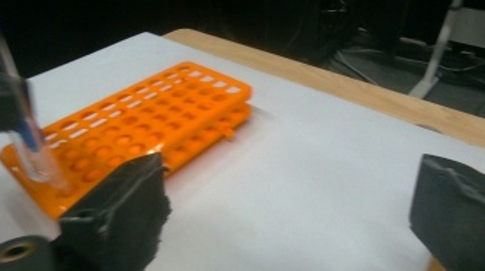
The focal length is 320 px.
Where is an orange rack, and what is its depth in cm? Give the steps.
Pixel: (183, 107)
Endpoints: (26, 189), (244, 84)
Size in pixels = sqrt((244 - 26)**2 + (189 - 84)**2) = 242 px
Physical size ~ 23.9 cm
Distance = focal length * physical size / size in pixels = 320 * 23.9 / 242 = 31.6 cm
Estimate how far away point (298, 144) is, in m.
0.37
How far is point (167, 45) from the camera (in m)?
0.59
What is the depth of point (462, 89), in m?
1.59
